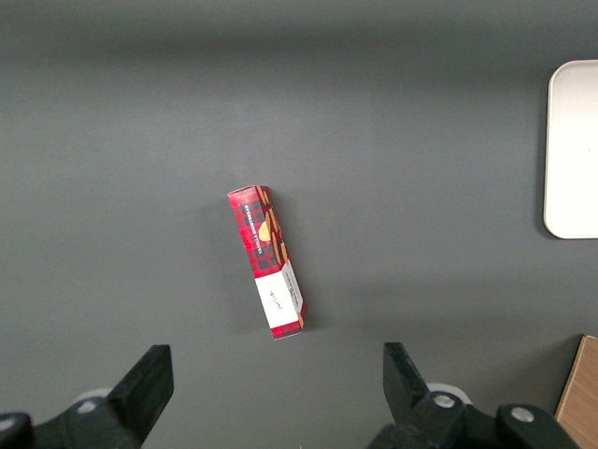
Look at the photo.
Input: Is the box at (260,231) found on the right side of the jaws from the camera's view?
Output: no
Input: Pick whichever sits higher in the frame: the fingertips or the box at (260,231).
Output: the box at (260,231)
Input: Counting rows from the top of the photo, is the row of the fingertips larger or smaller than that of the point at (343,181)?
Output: larger
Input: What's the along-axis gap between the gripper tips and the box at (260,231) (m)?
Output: 0.337
